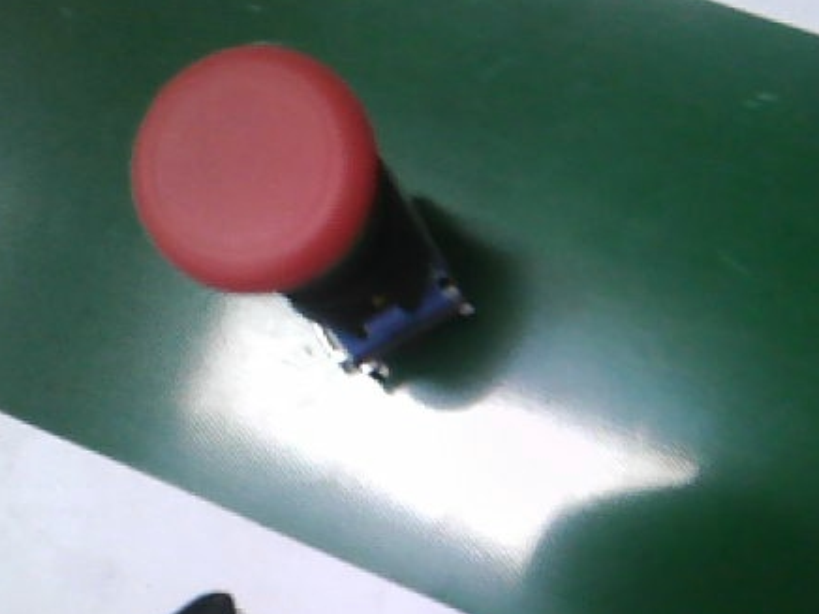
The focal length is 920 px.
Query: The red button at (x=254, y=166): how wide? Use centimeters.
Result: From the image, the width of the red button at (x=254, y=166) is estimated at 3.6 centimeters.
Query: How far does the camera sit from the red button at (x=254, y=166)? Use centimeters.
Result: Seen from the camera, the red button at (x=254, y=166) lies at a depth of 13.3 centimeters.
